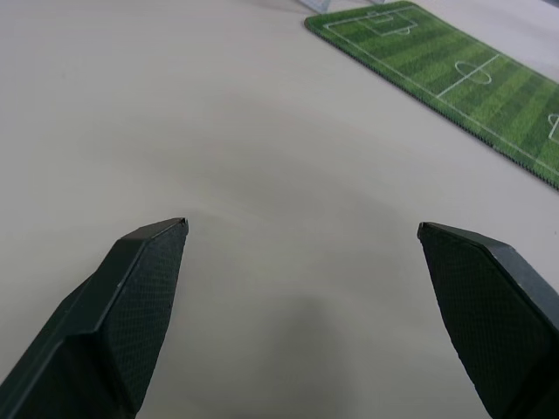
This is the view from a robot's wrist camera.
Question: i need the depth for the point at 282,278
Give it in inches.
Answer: 4.4 inches

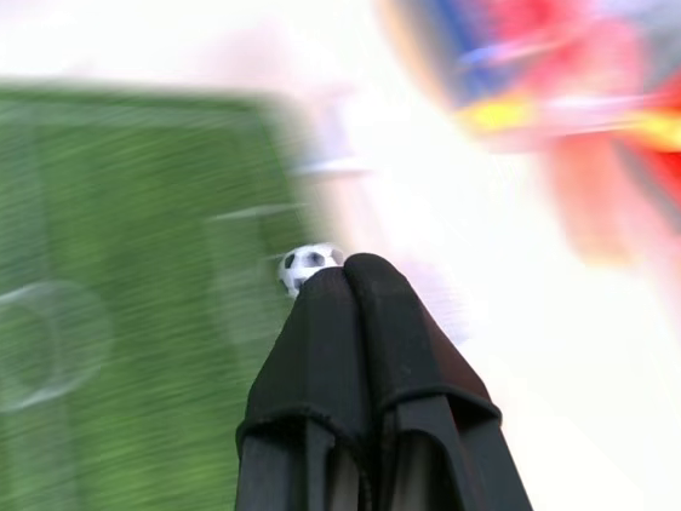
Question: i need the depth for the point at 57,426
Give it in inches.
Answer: 5.7 inches

